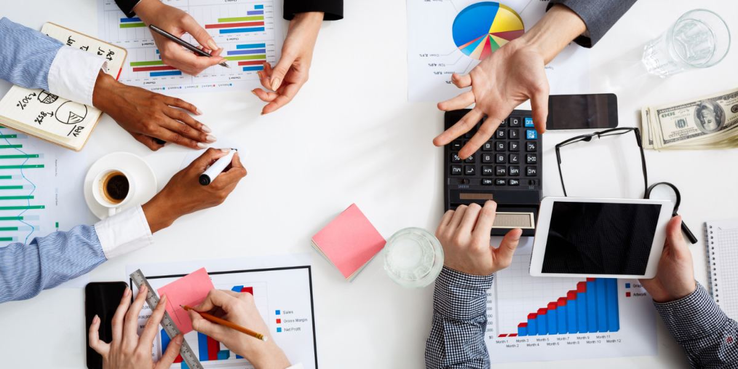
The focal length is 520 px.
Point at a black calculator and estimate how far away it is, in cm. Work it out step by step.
Position in the image: (498, 171)
Opposite edges: (468, 109), (523, 235)
Span in the image = √((523 - 468)² + (235 - 109)²) = 137 px
True span ≈ 20.3 cm
Depth = focal length · true span / span in the image = 520 · 20.3 / 137 = 77.1 cm
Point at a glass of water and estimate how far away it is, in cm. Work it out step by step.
Position in the image: (689, 44)
Opposite edges: (645, 65), (727, 26)
Span in the image = √((727 - 645)² + (65 - 26)²) = 91 px
True span ≈ 13.8 cm
Depth = focal length · true span / span in the image = 520 · 13.8 / 91 = 78.9 cm
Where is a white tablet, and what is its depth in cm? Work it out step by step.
Position in the image: (600, 237)
Opposite edges: (534, 243), (665, 231)
Span in the image = √((665 - 534)² + (243 - 231)²) = 132 px
True span ≈ 19.1 cm
Depth = focal length · true span / span in the image = 520 · 19.1 / 132 = 75.2 cm
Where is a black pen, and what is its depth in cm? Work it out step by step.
Position in the image: (183, 43)
Opposite edges: (149, 25), (229, 67)
Span in the image = √((229 - 149)² + (67 - 25)²) = 90 px
True span ≈ 12.8 cm
Depth = focal length · true span / span in the image = 520 · 12.8 / 90 = 74.0 cm
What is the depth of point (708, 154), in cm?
80.0
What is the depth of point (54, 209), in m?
0.775
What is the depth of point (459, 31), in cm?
78.8
